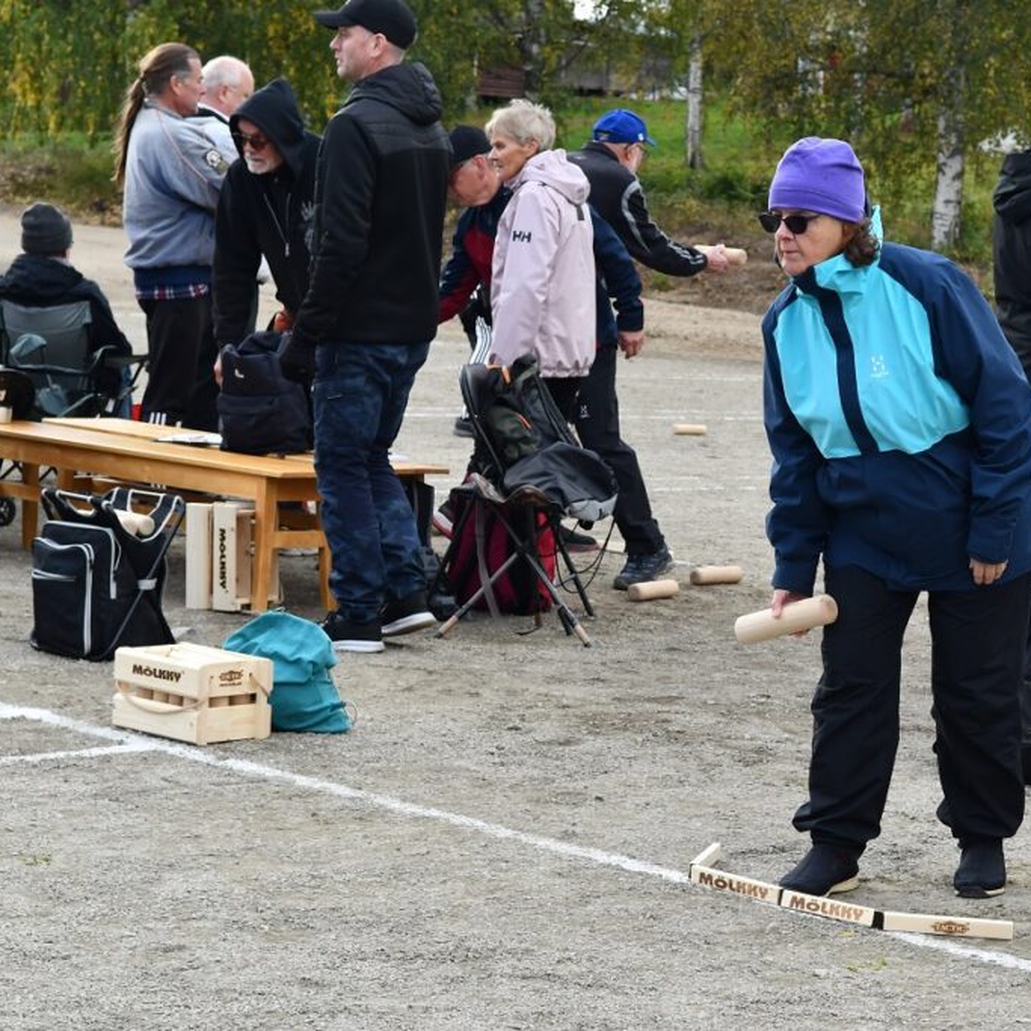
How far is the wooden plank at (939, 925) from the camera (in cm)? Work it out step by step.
Opposite edges: (881, 920), (1015, 931)
True size ≈ 31.0 cm
Size in pixels = √((1015 - 881)² + (931 - 920)²) = 134 px
Focal length ≈ 4300 px
Depth = focal length · true size / size in pixels = 4300 · 31.0 / 134 = 994.8 cm
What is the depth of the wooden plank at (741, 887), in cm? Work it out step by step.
Opposite edges: (688, 871), (781, 897)
True size ≈ 23.4 cm
Size in pixels = √((781 - 688)² + (897 - 871)²) = 97 px
Depth = focal length · true size / size in pixels = 4300 · 23.4 / 97 = 1037.3 cm
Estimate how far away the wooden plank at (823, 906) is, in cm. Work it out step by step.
Opposite edges: (779, 897), (881, 920)
True size ≈ 24.6 cm
Size in pixels = √((881 - 779)² + (920 - 897)²) = 105 px
Depth = focal length · true size / size in pixels = 4300 · 24.6 / 105 = 1007.4 cm
